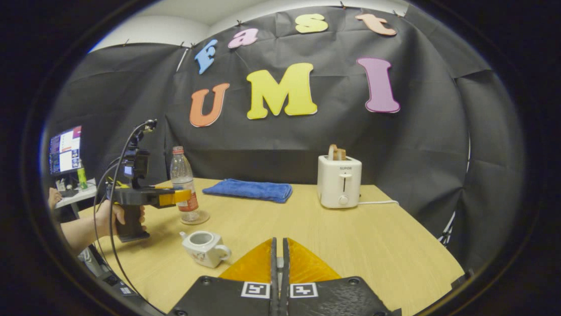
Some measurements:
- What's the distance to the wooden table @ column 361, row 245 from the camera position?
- Close to 25.2 cm.
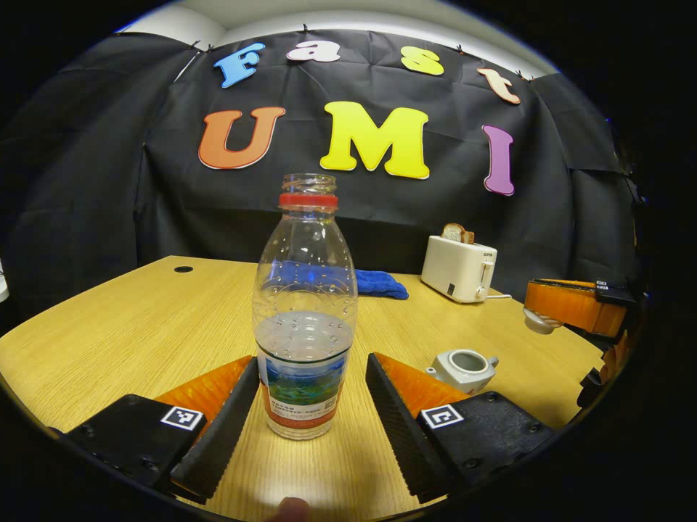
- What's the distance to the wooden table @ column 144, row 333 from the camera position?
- Close to 20.9 cm.
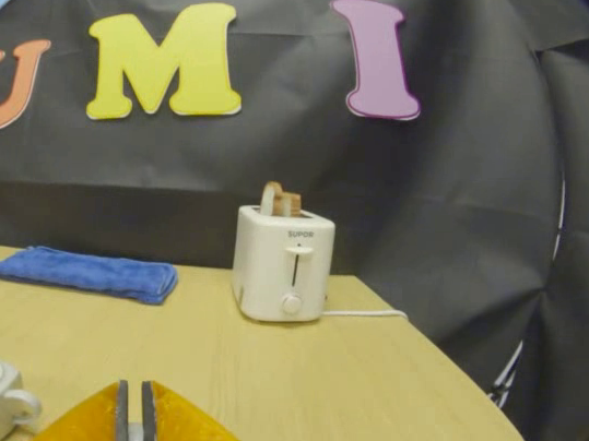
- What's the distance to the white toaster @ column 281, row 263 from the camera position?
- Close to 45.7 cm.
